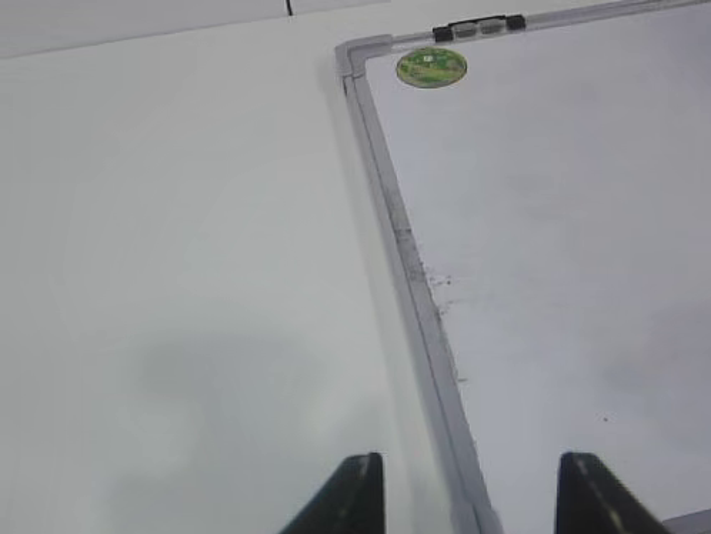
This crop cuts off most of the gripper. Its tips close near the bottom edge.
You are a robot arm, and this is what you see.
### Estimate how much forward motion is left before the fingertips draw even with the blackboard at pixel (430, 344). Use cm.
Roughly 24.8 cm

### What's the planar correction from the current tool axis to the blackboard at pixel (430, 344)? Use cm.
1.9 cm left; 7.2 cm down

